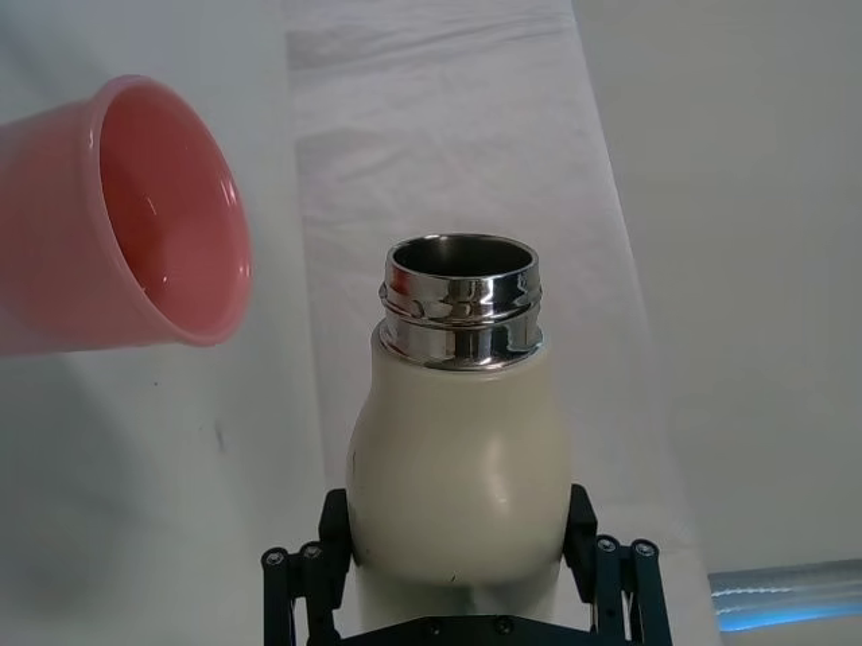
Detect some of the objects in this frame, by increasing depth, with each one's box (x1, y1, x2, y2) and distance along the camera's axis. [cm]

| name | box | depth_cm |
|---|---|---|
| pink plastic cup | [0, 77, 251, 355] | 15.6 |
| white cloth | [284, 0, 719, 645] | 56.8 |

